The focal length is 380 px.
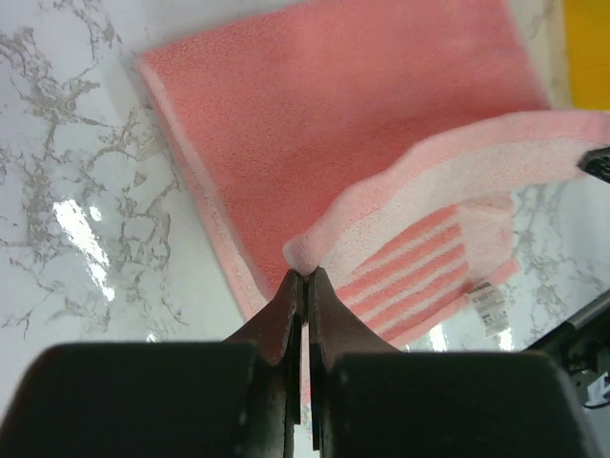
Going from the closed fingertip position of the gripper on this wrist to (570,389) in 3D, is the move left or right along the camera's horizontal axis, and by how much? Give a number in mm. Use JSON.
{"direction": "right", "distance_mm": 24}

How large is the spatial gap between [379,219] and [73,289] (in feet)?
0.564

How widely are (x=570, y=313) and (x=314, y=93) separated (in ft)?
1.195

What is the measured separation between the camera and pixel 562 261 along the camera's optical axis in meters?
0.371

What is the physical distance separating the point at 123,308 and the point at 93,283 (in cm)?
2.2

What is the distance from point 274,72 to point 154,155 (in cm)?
8.5

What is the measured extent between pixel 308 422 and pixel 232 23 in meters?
0.207

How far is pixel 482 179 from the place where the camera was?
8.50 inches

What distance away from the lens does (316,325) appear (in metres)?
0.088

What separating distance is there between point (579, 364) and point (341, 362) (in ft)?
1.593

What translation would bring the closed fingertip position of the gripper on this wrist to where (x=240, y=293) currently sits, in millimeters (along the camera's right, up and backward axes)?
(-44, -23, -96)

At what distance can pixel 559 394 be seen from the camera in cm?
3.1

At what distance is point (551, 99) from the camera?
1.054 feet

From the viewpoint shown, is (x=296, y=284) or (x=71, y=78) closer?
(x=296, y=284)

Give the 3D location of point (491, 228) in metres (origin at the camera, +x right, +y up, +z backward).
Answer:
(0.157, 0.002, -0.323)

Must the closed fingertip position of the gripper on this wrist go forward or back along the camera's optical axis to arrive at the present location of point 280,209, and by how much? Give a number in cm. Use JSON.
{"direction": "forward", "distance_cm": 8.3}

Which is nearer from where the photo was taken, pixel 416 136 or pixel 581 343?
pixel 416 136

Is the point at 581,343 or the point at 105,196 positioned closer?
the point at 105,196

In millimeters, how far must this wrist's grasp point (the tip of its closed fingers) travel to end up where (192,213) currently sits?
106

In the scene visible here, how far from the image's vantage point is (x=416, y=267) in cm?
29.9

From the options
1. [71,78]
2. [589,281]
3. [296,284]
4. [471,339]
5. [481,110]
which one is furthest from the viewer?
[589,281]

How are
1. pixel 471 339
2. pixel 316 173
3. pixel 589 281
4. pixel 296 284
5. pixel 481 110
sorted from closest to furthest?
pixel 296 284 < pixel 316 173 < pixel 481 110 < pixel 471 339 < pixel 589 281

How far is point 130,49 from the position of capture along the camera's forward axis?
0.195 m

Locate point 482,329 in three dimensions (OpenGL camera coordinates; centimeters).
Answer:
(16.0, -9.2, -34.4)

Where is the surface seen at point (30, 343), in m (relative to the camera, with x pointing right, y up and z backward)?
(-0.154, -0.062, -0.203)

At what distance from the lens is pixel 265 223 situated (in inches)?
9.08

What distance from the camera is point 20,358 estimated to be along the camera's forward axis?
0.665 ft
